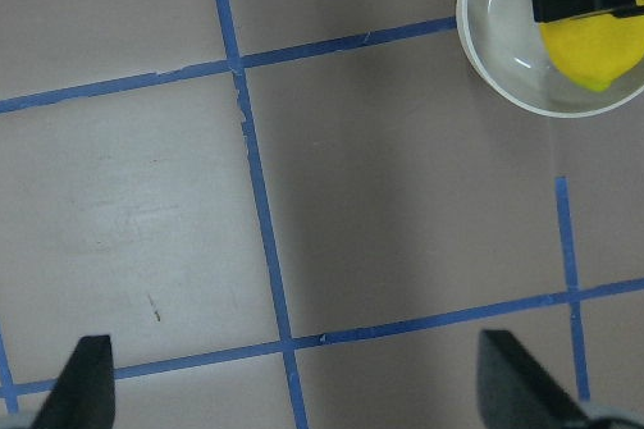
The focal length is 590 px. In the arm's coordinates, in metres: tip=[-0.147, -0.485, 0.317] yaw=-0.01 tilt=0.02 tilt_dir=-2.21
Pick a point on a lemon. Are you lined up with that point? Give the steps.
Lemon: pixel (593, 49)
Going straight down, the gripper lands at: (266, 154)
Offset right in the picture ≈ 0.223 m
Offset up in the picture ≈ 0.080 m
Picture right, in the arm's axes = (cos(yaw), sin(yaw)) = (cos(-0.01), sin(-0.01)) = (1.000, -0.010)
Picture up, in the arm's axes = (-sin(yaw), cos(yaw)) = (0.010, 1.000)
Move = offset right × picture right + offset up × picture up = 0.223 × (1.000, -0.010) + 0.080 × (0.010, 1.000) = (0.224, 0.078) m
Goal = tip + move = (-0.147, -0.485) + (0.224, 0.078) = (0.077, -0.407) m
Distance to move = √(0.224² + 0.078²) = 0.237 m
Lined up (within 0.02 m)? 0.237 ≥ 0.02, so no
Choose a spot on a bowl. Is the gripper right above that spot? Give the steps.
Bowl: pixel (499, 33)
Going straight down, the gripper lands at: (266, 154)
Offset right in the picture ≈ 0.181 m
Offset up in the picture ≈ 0.093 m
Picture right, in the arm's axes = (cos(yaw), sin(yaw)) = (cos(-0.01), sin(-0.01)) = (1.000, -0.010)
Picture up, in the arm's axes = (-sin(yaw), cos(yaw)) = (0.010, 1.000)
Move = offset right × picture right + offset up × picture up = 0.181 × (1.000, -0.010) + 0.093 × (0.010, 1.000) = (0.182, 0.091) m
Goal = tip + move = (-0.147, -0.485) + (0.182, 0.091) = (0.035, -0.394) m
Distance to move = √(0.182² + 0.091²) = 0.203 m
Lined up (within 0.02 m)? 0.203 ≥ 0.02, so no
